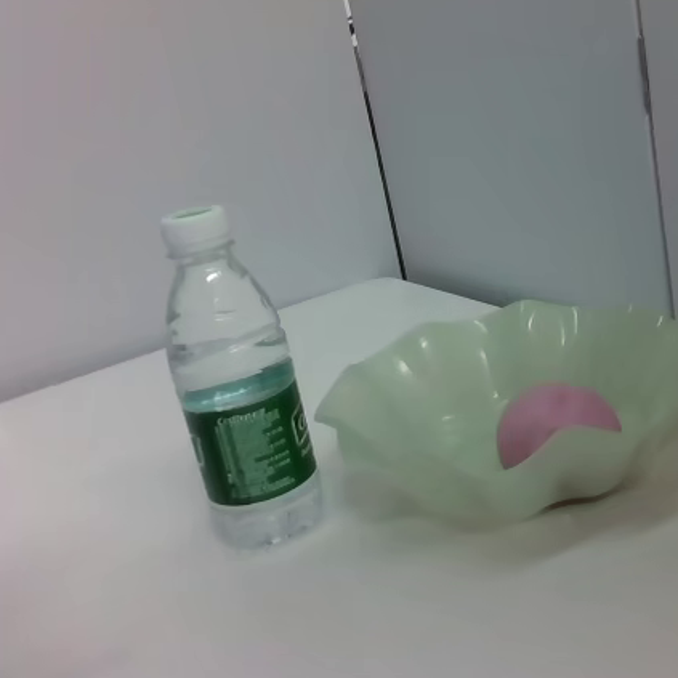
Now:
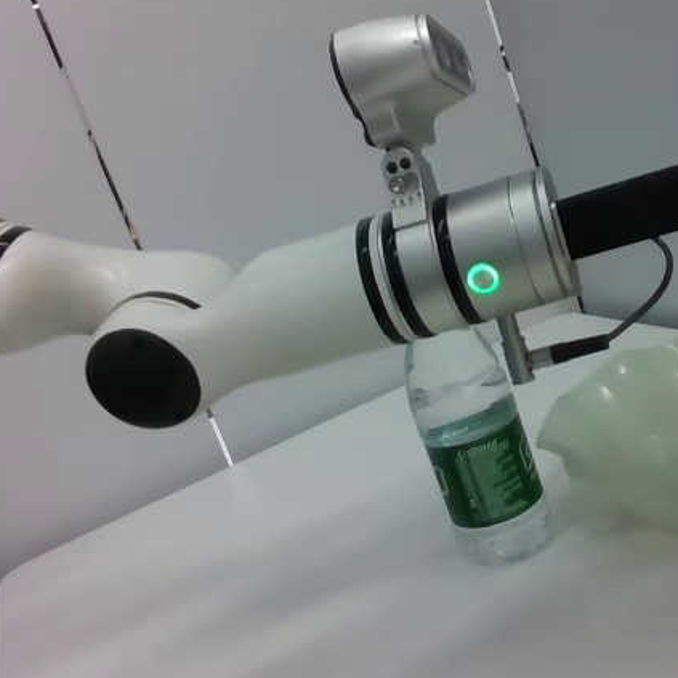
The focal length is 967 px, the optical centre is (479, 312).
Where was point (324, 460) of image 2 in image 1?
[89, 413]
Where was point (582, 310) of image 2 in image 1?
[403, 275]
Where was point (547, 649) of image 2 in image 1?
[289, 649]
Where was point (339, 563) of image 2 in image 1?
[77, 533]
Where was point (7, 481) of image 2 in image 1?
out of view
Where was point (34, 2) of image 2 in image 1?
out of view
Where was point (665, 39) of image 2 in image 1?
out of view
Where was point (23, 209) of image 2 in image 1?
out of view
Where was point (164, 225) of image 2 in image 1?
out of view
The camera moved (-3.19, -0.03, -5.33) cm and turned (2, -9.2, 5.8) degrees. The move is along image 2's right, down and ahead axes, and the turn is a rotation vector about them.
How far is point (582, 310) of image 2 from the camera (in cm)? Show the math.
Same point in image 1: (403, 275)
Lens distortion: small
With the camera's turn undone = (403, 275) rotated by (-2, 9.2, -5.8) degrees = (557, 309)
Disparity in x = 557 − 582 = -25 px
Pixels from centre = 557 − 479 = 78 px
Depth = (focal length × move right − pixels from centre × move ahead) / disparity = (967 × (-3.19) − 78 × (-5.33)) / (-25) = (-3084.73 − (-415.74)) / (-25) = -2668.99 / (-25) = 106.8 cm
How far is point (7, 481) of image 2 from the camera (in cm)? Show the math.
Same point in image 1: out of view, so can't triangulate
Depth ≈ 84.8 cm
